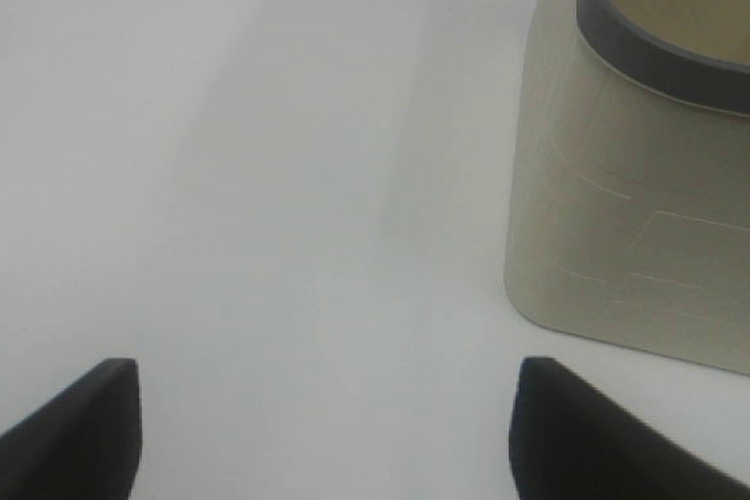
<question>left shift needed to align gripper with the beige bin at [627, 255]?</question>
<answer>No</answer>
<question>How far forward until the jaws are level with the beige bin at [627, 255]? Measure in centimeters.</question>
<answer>~19.4 centimeters</answer>
